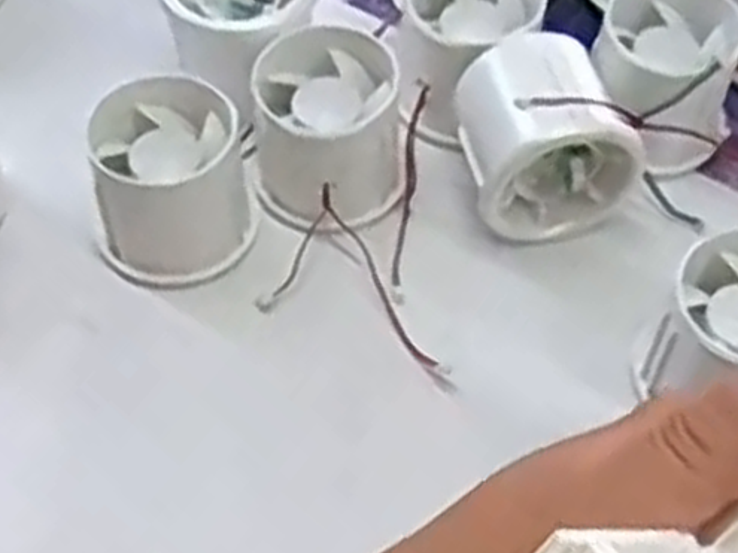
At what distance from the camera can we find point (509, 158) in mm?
394

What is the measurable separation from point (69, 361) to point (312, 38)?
0.142 metres

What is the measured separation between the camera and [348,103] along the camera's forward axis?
424 millimetres

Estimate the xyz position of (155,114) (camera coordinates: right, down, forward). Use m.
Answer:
(-0.074, -0.056, 0.418)

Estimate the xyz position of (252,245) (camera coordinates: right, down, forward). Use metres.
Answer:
(-0.042, -0.011, 0.427)

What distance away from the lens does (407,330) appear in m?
0.413

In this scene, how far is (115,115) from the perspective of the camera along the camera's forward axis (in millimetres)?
411

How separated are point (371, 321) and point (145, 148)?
9.8 centimetres

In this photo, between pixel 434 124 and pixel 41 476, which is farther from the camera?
pixel 434 124

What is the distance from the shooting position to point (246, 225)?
0.427 metres

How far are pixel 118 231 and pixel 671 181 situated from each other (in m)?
0.203

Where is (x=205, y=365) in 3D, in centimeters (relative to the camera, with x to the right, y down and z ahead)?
(-5.7, 3.1, 40.9)

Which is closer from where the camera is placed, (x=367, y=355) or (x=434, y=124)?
(x=367, y=355)

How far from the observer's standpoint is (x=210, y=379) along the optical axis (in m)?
0.409

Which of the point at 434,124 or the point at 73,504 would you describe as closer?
the point at 73,504

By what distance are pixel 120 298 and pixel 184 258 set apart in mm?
26

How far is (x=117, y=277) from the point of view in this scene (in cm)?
42.1

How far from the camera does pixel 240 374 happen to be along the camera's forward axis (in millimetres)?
409

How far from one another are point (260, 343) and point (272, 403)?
0.83 inches

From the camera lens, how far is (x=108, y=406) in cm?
40.4

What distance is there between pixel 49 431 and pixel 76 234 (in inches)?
2.93
